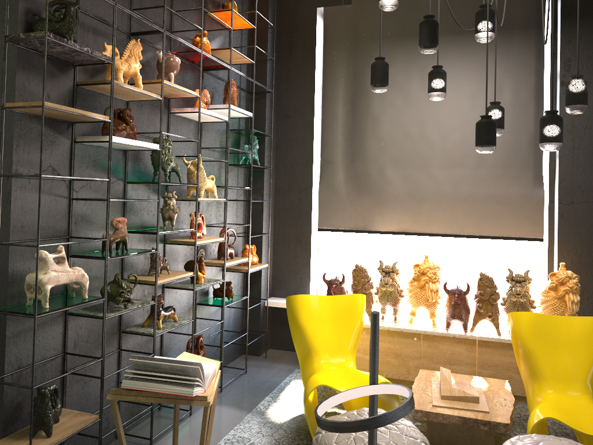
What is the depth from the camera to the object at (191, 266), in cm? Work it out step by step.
Edge pixels: (200, 249), (201, 283)
True size across the line of sight ≈ 27.4 cm
Size in the image = √((201 − 200)² + (283 − 249)²) = 34 px
Focal length ≈ 510 px
Distance = focal length × true size ÷ size in the image = 510 × 27.4 ÷ 34 = 411.0 cm
